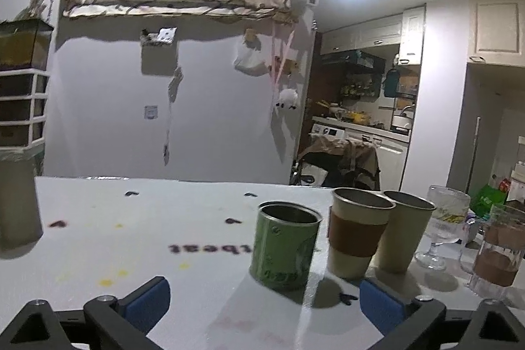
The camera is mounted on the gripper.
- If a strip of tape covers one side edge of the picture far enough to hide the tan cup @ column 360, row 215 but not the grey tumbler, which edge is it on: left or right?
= right
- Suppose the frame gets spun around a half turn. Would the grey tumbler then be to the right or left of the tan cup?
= right
